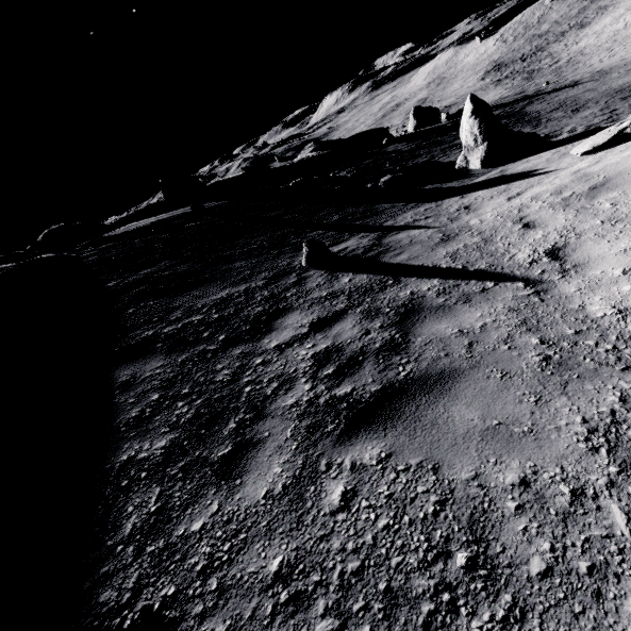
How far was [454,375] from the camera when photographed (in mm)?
3217

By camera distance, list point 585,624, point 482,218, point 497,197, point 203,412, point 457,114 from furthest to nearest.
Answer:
point 457,114
point 497,197
point 482,218
point 203,412
point 585,624

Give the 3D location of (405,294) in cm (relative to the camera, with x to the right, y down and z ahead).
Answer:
(134, -31, 502)

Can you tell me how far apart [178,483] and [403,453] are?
1.91 m

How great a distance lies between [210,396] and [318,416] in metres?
1.43

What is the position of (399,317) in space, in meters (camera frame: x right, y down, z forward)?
(1.11, 0.03, 4.46)

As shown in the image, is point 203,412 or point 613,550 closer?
point 613,550

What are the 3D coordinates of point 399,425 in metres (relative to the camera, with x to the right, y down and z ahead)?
(0.71, 0.92, 2.86)

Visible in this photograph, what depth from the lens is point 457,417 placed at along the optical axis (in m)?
2.77

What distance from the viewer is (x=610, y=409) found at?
246 centimetres

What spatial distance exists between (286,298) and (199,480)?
3.58 metres

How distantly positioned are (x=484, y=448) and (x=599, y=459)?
67 centimetres

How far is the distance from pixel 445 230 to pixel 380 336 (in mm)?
4164

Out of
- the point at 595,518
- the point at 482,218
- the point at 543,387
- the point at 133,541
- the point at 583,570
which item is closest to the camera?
the point at 583,570

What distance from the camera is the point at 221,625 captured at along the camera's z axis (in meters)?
1.94

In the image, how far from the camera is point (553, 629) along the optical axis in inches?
61.4

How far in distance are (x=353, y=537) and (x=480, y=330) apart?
2.56 metres

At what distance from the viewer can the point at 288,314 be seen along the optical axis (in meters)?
5.41

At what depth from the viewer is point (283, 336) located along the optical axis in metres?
4.80

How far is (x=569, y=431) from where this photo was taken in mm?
2393

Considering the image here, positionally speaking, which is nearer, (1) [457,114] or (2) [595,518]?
(2) [595,518]

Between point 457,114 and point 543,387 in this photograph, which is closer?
point 543,387

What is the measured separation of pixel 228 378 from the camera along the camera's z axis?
4.18 meters
